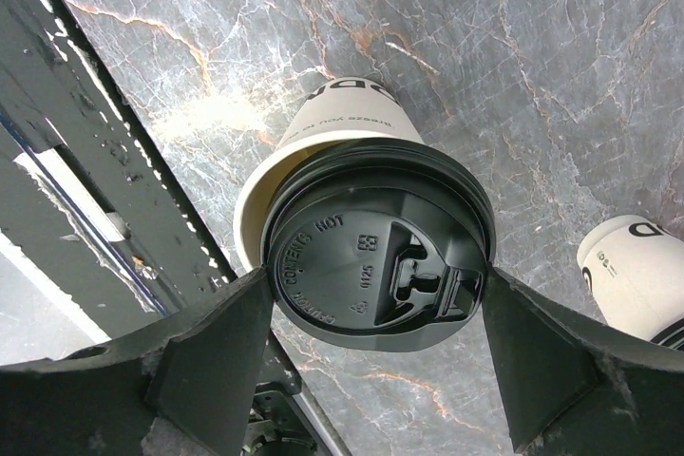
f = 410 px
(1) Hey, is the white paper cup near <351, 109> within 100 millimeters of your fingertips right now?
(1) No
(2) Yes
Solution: (2)
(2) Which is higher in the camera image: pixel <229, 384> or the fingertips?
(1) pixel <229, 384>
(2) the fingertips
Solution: (2)
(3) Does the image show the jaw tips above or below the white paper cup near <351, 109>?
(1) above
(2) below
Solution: (2)
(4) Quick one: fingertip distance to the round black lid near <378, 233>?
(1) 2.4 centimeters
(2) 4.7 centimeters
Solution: (1)
